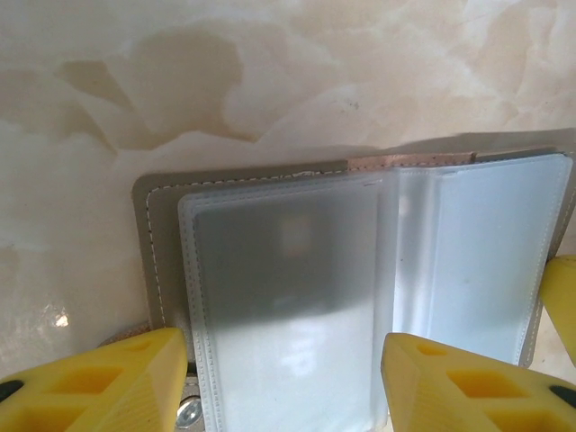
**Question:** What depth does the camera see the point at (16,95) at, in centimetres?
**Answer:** 7.5

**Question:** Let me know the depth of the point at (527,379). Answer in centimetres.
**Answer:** 6.6

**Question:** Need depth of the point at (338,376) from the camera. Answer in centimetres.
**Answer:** 12.0

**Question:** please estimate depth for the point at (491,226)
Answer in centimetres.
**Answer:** 12.3

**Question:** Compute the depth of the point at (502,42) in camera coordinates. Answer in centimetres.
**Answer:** 11.1

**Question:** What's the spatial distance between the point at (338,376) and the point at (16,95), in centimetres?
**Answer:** 11.9

